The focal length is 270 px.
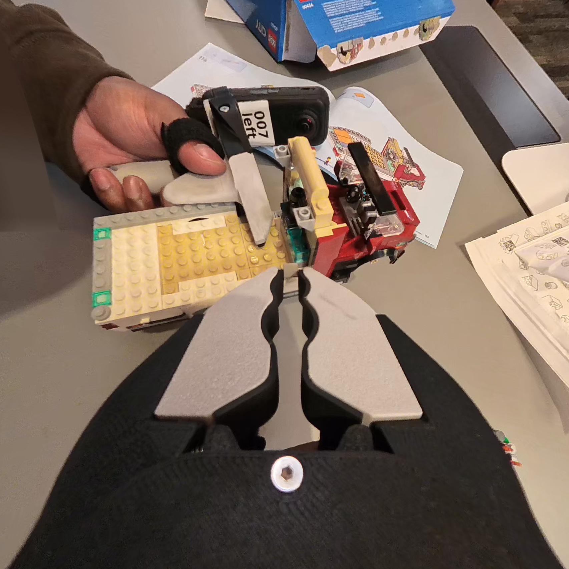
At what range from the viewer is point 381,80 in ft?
1.204

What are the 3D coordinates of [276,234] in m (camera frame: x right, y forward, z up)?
(-0.004, 0.165, 0.030)

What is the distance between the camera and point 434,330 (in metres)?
0.245

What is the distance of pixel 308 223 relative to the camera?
0.120 metres

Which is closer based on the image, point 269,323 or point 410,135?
point 269,323

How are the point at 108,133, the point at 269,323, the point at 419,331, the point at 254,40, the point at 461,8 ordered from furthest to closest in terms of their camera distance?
the point at 461,8 > the point at 254,40 > the point at 419,331 > the point at 108,133 > the point at 269,323

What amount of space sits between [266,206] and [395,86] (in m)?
0.346

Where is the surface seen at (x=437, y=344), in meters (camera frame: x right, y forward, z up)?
(0.140, 0.240, -0.055)

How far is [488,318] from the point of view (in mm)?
254

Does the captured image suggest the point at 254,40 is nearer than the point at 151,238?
No

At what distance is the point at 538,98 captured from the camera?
38.8cm

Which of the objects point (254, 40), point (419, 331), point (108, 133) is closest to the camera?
point (108, 133)

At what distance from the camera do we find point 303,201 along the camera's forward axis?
5.37 inches

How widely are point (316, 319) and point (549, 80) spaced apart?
0.602 m

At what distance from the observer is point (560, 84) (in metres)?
1.903

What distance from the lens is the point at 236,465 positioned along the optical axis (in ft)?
0.167

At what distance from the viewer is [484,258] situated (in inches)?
10.70

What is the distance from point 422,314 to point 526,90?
1.366 feet

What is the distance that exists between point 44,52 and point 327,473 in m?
0.293

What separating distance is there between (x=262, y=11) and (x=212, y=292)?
385mm

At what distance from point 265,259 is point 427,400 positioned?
11.2 cm

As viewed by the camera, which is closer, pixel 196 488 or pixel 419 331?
pixel 196 488

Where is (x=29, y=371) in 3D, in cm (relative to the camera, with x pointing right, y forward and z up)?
(-18.8, 20.4, -6.5)
